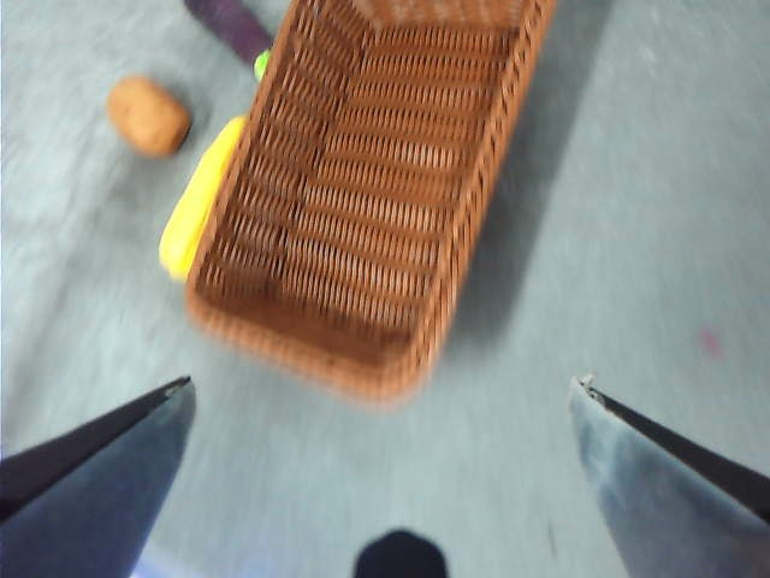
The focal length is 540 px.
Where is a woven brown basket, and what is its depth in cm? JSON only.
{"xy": [330, 267], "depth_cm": 39.8}
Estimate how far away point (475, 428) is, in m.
0.33
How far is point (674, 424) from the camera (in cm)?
28.9
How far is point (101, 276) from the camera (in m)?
0.52
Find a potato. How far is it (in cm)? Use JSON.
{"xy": [148, 117], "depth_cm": 47.1}
